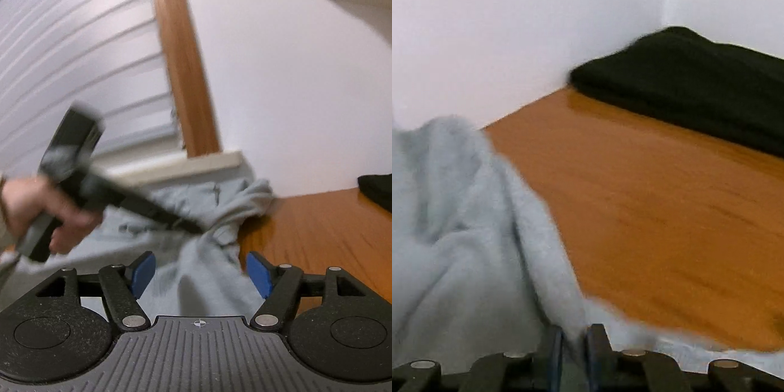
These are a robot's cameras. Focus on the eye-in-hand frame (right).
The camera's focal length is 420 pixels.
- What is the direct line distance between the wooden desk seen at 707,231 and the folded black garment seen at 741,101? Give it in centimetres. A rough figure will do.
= 20
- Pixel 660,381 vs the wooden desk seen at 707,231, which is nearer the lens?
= pixel 660,381
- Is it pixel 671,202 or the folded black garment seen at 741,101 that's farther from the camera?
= folded black garment seen at 741,101
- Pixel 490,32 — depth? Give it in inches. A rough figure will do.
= 14
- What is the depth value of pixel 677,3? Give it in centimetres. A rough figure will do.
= 63
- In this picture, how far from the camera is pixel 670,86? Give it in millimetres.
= 443
